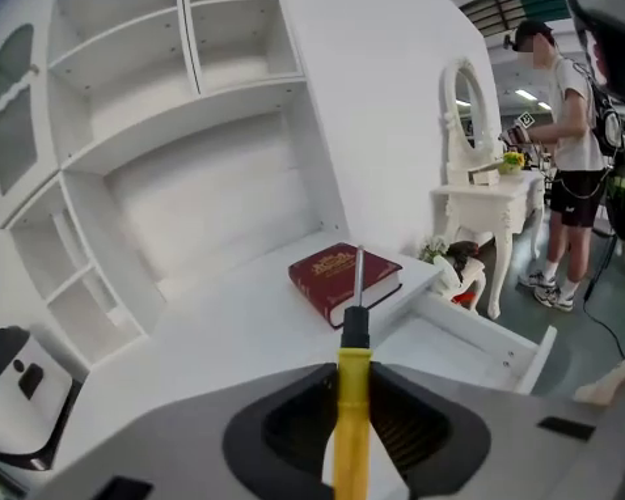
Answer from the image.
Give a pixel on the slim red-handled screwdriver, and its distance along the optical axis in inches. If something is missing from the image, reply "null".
null

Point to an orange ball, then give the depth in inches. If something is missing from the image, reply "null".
null

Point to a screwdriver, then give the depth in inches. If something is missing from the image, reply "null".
(351, 420), 3 inches

